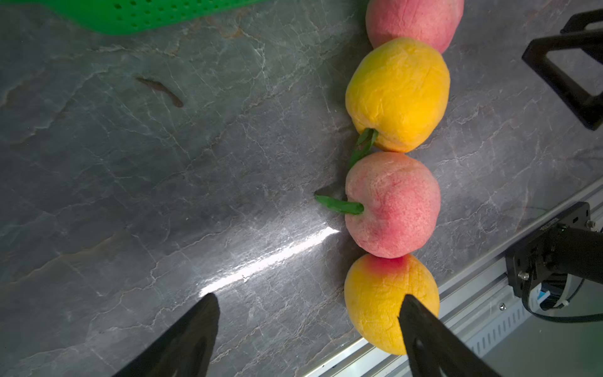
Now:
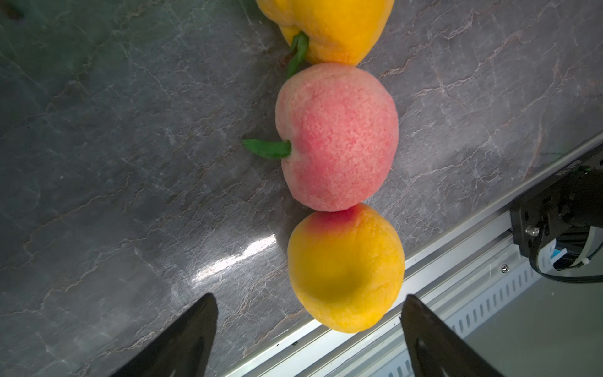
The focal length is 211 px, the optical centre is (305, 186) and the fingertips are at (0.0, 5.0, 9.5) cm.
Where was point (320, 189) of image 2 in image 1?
[391, 244]
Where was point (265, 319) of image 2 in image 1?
[315, 342]
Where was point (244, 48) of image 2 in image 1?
[323, 128]
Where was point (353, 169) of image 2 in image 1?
[416, 233]
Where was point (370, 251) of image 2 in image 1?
[419, 290]
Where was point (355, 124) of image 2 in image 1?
[421, 204]
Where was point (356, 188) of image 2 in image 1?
[414, 244]
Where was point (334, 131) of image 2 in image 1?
[407, 208]
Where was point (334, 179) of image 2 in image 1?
[403, 239]
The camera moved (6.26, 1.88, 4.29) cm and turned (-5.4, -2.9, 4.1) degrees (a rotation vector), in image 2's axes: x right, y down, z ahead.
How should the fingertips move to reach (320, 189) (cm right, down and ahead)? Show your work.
In image 1: (391, 244)
Lens distortion: small
Without the rotation = (391, 244) rotated by (5.4, 2.9, -4.1) degrees = (405, 218)
Shift in x = 405 - 320 = 85 px
Pixels from centre = 405 - 305 = 100 px
Depth = (focal length * move right - pixels from centre * move ahead) / shift = (211 * 6.26 - 100 * 4.29) / 85 = (1320.86 - 429) / 85 = 891.86 / 85 = 10.5 cm
Right of the camera = (x - centre x) * depth / focal length = (320 - 305) * 10.5 / 211 = 0.7 cm
Down from the camera = (y - centre y) * depth / focal length = (189 - 186) * 10.5 / 211 = 0.1 cm
Offset = (right, down, depth) - fingertips = (0.7, 0.1, 10.5) - (0.0, 5.0, 9.5) = (0.7, -4.9, 1.0) cm
Is that point where the fingertips would close? no
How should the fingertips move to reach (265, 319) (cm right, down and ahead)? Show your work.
In image 1: (315, 342)
Lens distortion: small
Without the rotation = (315, 342) rotated by (5.4, 2.9, -4.1) degrees = (335, 312)
Shift in x = 335 - 265 = 70 px
Pixels from centre = 335 - 305 = 30 px
Depth = (focal length * move right - pixels from centre * move ahead) / shift = (211 * 6.26 - 30 * 4.29) / 70 = (1320.86 - 128.7) / 70 = 1192.16 / 70 = 17.0 cm
Right of the camera ~ -3.3 cm
Down from the camera ~ 10.1 cm
Offset = (right, down, depth) - fingertips = (-3.3, 10.1, 17.0) - (0.0, 5.0, 9.5) = (-3.3, 5.1, 7.5) cm
Is that point where the fingertips would close? no
